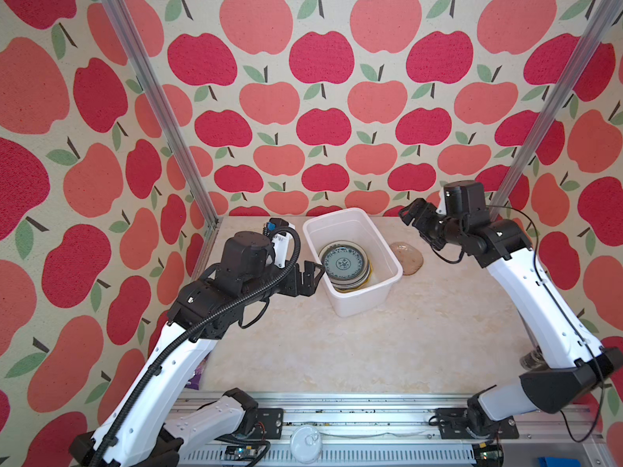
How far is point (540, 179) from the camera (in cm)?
96.7
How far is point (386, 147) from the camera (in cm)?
103.1
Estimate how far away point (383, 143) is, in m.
1.02
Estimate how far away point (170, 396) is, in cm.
39.4
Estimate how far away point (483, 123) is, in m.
0.96
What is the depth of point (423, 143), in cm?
101.7
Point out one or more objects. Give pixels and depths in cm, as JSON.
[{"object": "white round cap", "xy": [306, 440], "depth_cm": 68.2}]
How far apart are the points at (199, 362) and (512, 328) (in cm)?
93.7
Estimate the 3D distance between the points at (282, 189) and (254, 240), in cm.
75.0
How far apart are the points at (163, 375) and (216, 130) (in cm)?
82.5
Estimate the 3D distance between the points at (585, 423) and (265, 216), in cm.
125.3
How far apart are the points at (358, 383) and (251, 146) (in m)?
0.85
